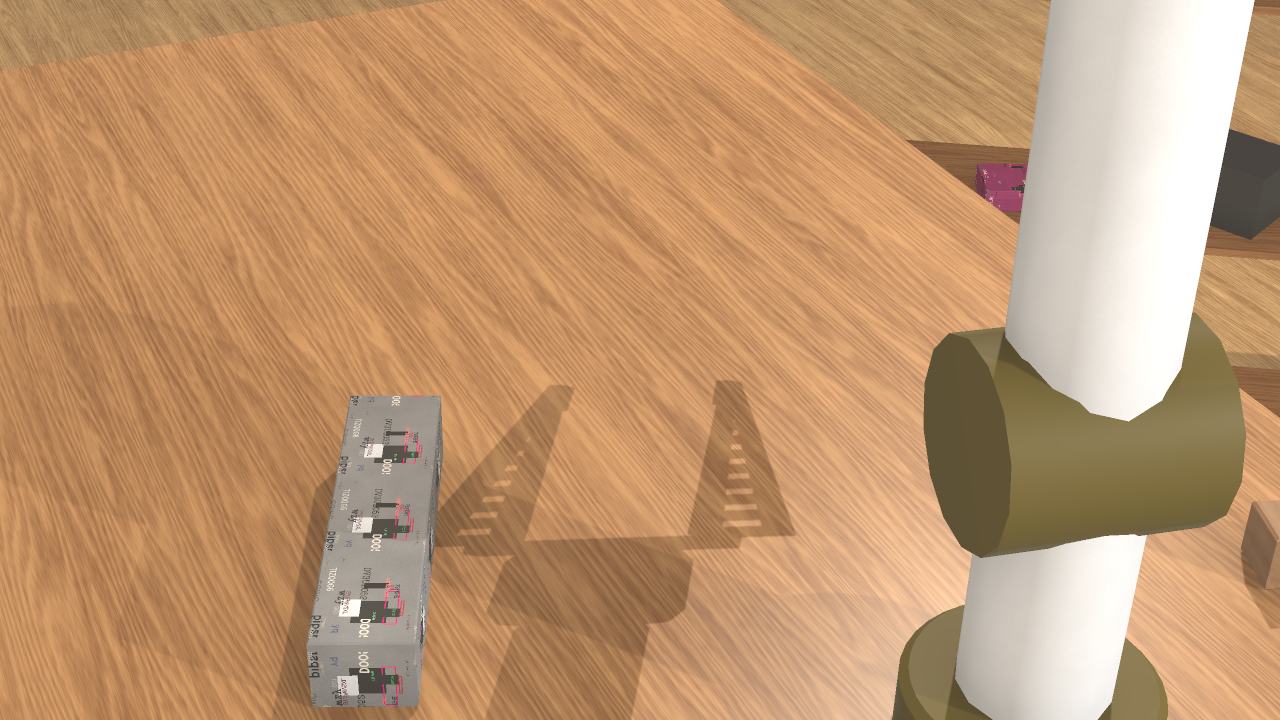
Taking depth into account, the spot at pixel column 425, row 509 and the spot at pixel column 79, row 681 are 17.1 cm apart.
From the lens, the spot at pixel column 1189, row 394 is about 69.0 cm away.
Relative to the camera, the box at column 378, row 555 sits at a depth of 84.9 cm.
Of the spot at pixel column 954, row 470 and the spot at pixel column 410, row 483, the shallower in depth is the spot at pixel column 954, row 470.
Between the spot at pixel column 79, row 681 and the spot at pixel column 808, row 459, the one that comes first in depth is the spot at pixel column 79, row 681.
